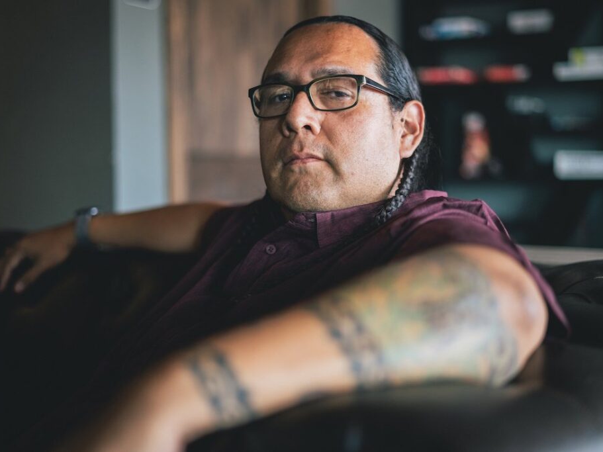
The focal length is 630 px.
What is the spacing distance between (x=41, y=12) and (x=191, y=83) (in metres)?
0.87

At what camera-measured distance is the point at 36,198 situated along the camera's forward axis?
3.55 meters

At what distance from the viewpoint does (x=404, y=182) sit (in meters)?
1.22

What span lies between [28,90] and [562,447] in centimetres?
359

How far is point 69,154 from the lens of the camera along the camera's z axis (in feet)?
11.1

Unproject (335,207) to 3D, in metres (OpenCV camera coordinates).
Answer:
(0.06, -0.03, 1.15)

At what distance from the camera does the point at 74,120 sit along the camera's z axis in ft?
10.9

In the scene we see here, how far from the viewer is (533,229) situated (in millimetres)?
4730

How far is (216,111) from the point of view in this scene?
374cm

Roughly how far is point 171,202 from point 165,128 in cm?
41

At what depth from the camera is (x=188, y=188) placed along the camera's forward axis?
11.9 feet

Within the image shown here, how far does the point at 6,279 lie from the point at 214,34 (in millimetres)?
2490

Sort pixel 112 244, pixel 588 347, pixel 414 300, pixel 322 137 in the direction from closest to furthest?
1. pixel 414 300
2. pixel 588 347
3. pixel 322 137
4. pixel 112 244

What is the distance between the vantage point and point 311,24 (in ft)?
4.11

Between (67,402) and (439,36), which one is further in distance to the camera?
(439,36)

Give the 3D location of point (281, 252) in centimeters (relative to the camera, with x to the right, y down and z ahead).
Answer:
(-4, 5, 115)

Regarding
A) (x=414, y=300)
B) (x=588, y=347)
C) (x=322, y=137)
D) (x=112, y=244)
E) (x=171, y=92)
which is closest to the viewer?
(x=414, y=300)

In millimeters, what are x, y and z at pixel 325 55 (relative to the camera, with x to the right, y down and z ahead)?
(45, -318, 1182)

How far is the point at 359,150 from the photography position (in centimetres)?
116

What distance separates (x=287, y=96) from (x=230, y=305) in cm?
42

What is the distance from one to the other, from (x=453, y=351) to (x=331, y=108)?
63 cm

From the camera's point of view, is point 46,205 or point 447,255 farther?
point 46,205

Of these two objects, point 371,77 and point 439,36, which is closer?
point 371,77
